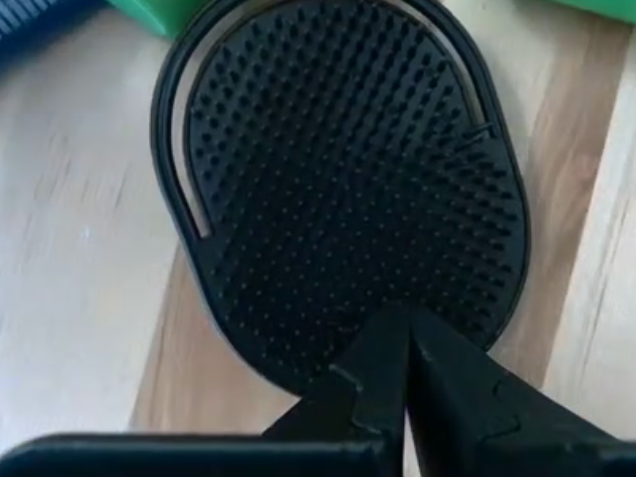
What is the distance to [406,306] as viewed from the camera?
103 mm

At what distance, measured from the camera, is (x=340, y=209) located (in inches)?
4.53

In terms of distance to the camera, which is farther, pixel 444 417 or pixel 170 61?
pixel 170 61

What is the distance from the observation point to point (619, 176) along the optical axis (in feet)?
0.372

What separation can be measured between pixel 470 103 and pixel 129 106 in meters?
0.078

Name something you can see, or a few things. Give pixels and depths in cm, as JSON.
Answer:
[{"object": "black oval bristle brush", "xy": [351, 165], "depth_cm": 11.5}]

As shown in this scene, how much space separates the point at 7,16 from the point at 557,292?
0.137 metres

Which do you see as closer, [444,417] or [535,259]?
[444,417]

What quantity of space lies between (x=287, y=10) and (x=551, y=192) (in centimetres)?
7.2

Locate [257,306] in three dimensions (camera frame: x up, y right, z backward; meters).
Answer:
(-0.015, -0.013, -0.116)

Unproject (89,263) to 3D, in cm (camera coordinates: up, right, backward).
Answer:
(-0.6, -5.2, -12.2)

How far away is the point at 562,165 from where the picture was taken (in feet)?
0.375

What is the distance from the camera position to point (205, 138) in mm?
117

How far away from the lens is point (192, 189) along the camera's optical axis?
11.7cm

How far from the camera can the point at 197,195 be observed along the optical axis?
0.117 meters

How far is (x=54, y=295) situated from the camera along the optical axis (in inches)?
4.81

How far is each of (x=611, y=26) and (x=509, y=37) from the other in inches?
0.93
